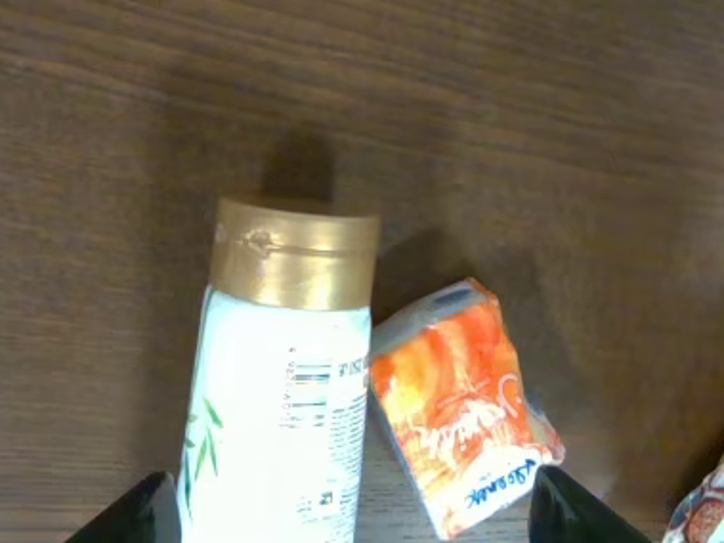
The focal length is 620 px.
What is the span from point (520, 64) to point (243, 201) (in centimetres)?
10.8

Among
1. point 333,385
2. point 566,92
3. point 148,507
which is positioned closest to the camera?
point 148,507

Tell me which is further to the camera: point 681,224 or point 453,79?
point 681,224

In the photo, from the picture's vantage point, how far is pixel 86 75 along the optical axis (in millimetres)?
188

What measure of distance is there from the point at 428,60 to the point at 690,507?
8.00 inches

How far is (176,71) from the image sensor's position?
19.3 cm

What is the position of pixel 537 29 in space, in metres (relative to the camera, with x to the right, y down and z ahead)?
(0.060, -0.082, 0.213)

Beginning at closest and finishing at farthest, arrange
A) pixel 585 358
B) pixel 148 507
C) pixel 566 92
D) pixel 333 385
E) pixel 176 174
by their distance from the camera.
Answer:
pixel 148 507 → pixel 333 385 → pixel 176 174 → pixel 566 92 → pixel 585 358

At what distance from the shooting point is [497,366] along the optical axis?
0.203 meters

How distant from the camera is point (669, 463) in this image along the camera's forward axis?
0.842 ft

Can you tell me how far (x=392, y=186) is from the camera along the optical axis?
0.212 m

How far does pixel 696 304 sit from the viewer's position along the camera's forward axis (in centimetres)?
24.5

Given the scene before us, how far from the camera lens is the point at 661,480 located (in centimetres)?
25.8

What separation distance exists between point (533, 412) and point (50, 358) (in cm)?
16.5

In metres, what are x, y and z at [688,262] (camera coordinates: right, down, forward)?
(0.127, -0.003, 0.241)

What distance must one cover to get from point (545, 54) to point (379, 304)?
0.340ft

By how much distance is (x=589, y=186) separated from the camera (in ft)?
0.745

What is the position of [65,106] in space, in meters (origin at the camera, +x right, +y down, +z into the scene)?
(-0.090, -0.050, 0.188)

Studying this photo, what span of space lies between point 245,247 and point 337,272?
0.026 metres

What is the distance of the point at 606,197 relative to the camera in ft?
0.751

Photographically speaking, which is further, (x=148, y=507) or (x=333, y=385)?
(x=333, y=385)

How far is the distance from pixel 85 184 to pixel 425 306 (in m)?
0.116

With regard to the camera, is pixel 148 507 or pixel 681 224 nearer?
pixel 148 507
